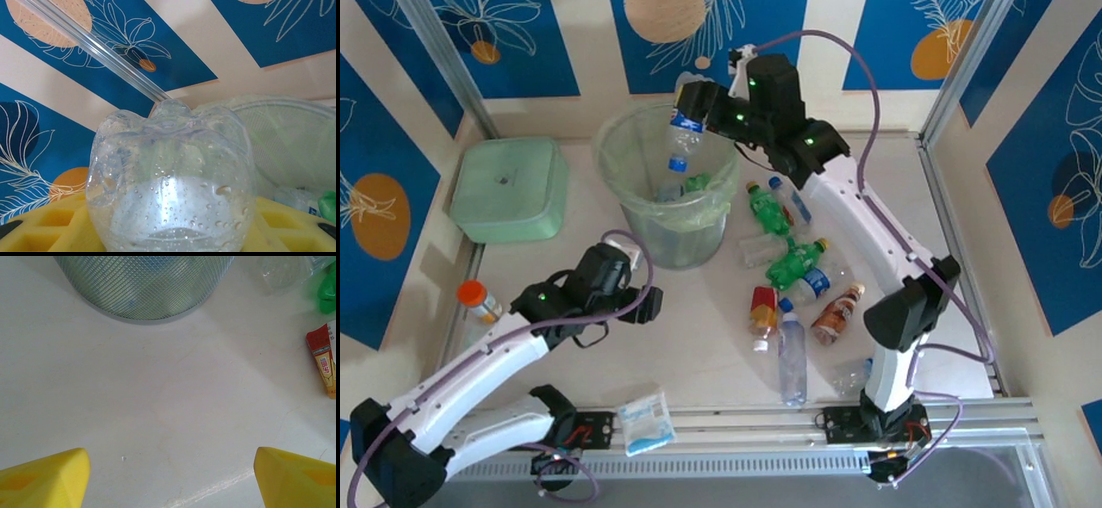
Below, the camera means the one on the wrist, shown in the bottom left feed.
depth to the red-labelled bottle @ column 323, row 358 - 25 centimeters
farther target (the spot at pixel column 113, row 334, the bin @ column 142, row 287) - the spot at pixel column 113, row 334
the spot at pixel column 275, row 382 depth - 26 centimeters
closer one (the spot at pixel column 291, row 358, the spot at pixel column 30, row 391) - the spot at pixel column 30, row 391
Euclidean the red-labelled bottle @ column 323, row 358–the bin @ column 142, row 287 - 23 centimeters
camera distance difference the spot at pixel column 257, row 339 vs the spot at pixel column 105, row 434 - 4 centimeters
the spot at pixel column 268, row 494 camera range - 8 centimeters
